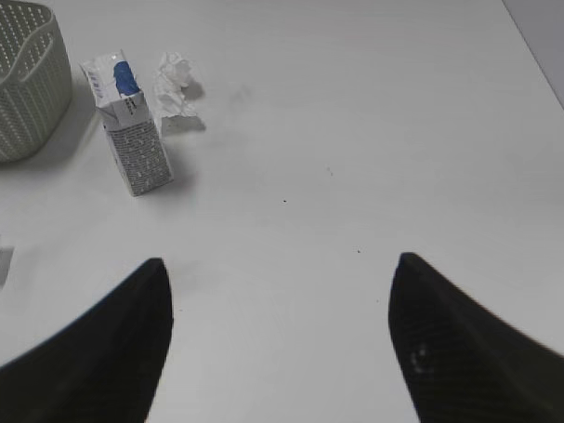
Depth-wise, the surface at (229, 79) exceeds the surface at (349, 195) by 10 centimeters.
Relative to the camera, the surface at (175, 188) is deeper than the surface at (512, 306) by 8 centimeters.
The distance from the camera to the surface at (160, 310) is 11 centimeters.
